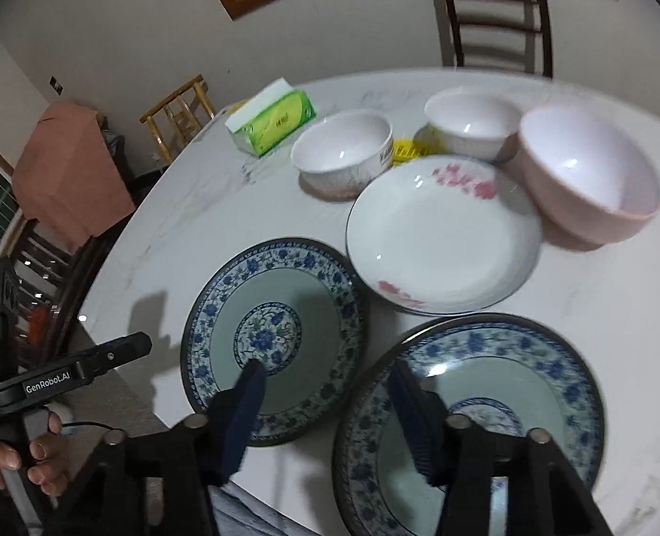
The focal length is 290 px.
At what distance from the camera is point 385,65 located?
36.66 inches

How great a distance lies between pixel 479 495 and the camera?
0.136ft

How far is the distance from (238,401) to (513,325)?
181 mm

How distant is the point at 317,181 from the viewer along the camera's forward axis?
11.25 inches

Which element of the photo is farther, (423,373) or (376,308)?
(376,308)

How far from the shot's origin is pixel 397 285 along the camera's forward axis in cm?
23.5

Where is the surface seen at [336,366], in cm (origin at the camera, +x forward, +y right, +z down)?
(21.2, 0.5, 7.6)

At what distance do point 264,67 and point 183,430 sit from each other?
142.8cm

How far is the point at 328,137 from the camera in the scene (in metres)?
0.330

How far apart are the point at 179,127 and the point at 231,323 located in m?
1.470

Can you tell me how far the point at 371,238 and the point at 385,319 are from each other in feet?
0.257

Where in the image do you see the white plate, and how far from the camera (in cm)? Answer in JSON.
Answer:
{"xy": [444, 240], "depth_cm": 25.0}

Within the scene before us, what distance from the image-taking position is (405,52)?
0.856 m

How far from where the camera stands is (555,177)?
14.9 centimetres

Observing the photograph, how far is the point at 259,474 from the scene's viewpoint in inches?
7.55

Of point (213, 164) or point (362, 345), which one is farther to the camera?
point (213, 164)

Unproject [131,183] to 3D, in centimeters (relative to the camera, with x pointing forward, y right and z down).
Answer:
(221.1, -188.9, -85.0)

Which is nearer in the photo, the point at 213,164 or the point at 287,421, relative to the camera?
the point at 287,421
